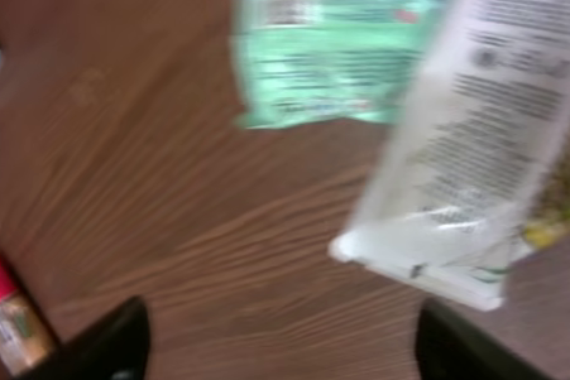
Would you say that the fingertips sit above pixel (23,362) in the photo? Yes.
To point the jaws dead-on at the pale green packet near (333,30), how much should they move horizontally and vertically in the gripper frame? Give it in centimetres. Go 2.6 cm to the right and 4.8 cm up.
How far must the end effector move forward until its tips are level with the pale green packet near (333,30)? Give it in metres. About 0.148 m along the axis.
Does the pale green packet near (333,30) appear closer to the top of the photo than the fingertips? Yes.
